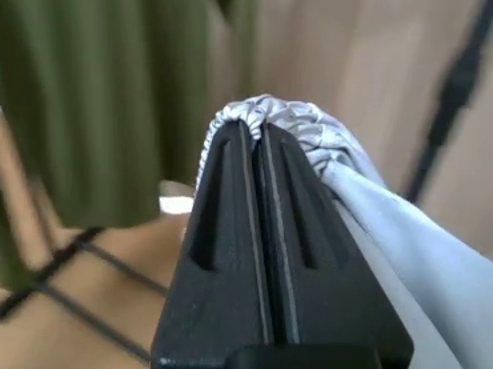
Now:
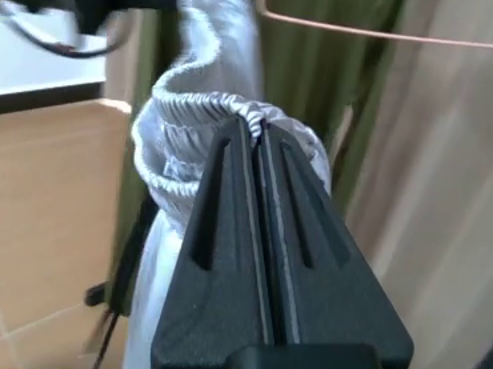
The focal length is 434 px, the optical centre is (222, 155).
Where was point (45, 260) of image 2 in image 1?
out of view
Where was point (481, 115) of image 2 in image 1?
[327, 0]
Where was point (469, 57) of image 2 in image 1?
out of view
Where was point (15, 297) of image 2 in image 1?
out of view
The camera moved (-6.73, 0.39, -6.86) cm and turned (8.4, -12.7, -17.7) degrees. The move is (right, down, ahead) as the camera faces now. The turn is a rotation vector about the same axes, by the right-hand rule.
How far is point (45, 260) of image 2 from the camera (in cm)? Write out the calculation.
Match in image 1: out of view, so can't triangulate
Estimated depth ≈ 112.5 cm
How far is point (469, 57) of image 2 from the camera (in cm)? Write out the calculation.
Match in image 1: out of view, so can't triangulate
Estimated depth ≈ 72.7 cm
